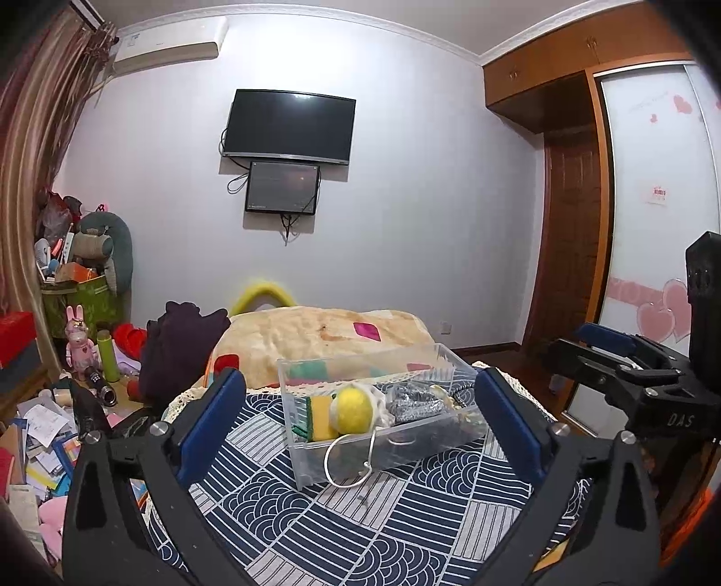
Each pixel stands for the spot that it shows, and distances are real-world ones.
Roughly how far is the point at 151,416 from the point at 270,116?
1520 mm

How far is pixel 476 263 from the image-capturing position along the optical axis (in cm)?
195.8

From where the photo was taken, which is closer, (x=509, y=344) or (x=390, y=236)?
(x=390, y=236)

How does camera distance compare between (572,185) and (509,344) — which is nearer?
(572,185)

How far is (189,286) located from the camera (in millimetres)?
1432

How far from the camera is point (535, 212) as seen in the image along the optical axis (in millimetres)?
2040

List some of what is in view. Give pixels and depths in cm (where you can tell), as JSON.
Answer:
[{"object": "white cord", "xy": [349, 469]}, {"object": "blue-and-white patterned cloth", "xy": [361, 519], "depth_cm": 20.3}, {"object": "yellow-green sponge", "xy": [318, 419], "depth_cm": 25.9}, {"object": "yellow ball", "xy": [354, 411], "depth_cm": 24.1}, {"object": "clear plastic bin", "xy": [316, 464]}, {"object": "silver scrunchie", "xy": [415, 406], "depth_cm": 29.3}]

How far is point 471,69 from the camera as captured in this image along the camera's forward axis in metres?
1.58

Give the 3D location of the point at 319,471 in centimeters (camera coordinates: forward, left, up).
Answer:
(23.3, 4.2, -18.0)

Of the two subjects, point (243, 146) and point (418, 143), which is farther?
point (418, 143)

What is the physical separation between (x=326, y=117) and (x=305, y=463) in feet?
5.39

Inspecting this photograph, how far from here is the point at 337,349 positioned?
0.76 meters

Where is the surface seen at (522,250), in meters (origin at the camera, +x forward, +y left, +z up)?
(2.083, -1.398, 0.352)

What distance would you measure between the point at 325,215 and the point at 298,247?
0.798ft

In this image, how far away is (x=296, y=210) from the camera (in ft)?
4.77

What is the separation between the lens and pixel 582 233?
5.155 ft

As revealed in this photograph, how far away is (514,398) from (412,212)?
1.75 meters

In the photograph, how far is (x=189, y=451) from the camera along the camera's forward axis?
61 mm
